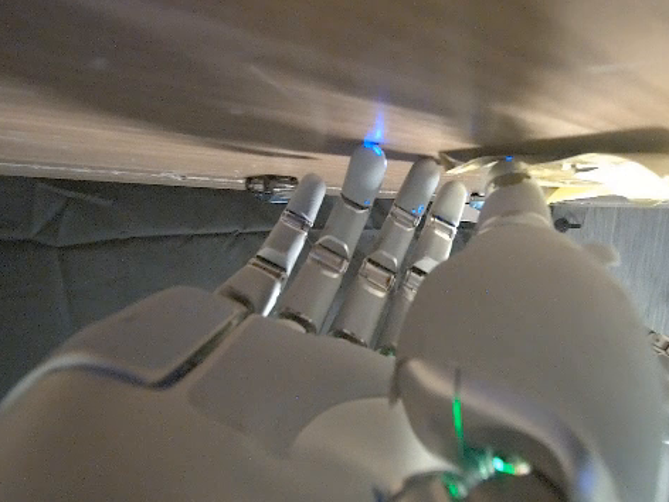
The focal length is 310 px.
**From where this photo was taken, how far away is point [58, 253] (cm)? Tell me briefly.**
From the viewpoint of this photo, point [58, 253] is 59.2 centimeters away.

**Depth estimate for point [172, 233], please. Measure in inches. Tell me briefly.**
The range from the camera to point [172, 233] is 25.5 inches.

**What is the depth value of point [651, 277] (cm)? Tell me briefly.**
Point [651, 277] has a depth from the camera of 141.1 centimeters.

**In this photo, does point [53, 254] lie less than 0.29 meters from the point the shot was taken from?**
no

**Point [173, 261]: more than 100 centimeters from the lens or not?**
no

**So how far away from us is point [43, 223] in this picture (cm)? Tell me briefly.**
Point [43, 223] lies at roughly 57.5 centimeters from the camera.

